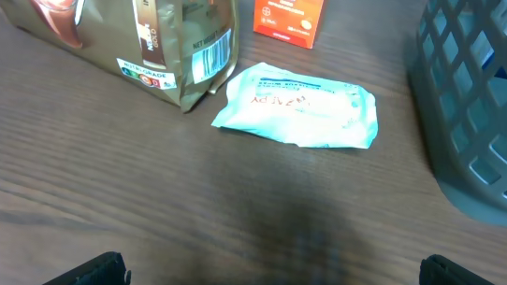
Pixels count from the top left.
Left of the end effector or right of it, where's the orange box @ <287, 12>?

right

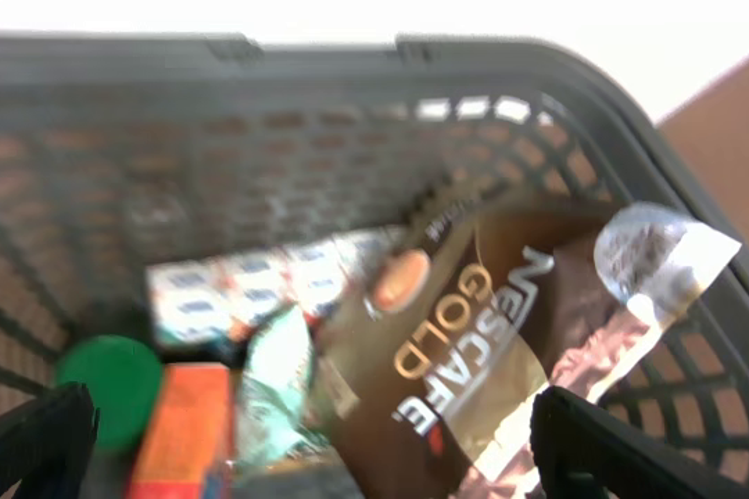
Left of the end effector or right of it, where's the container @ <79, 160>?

left

